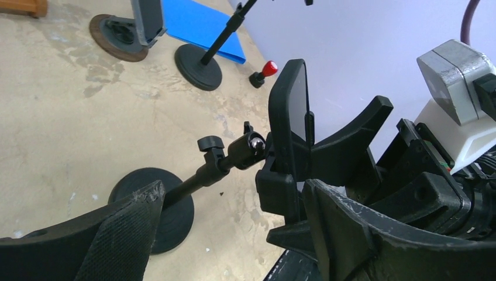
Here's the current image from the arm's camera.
Q: Estimate the distance from the camera to the phone seen at (148, 23). In cm, please. A rough figure will do.
A: ~38 cm
Q: Whether the phone seen at (148, 23) is to the gripper's right. Write 1 for yes and 0 for no.
A: 0
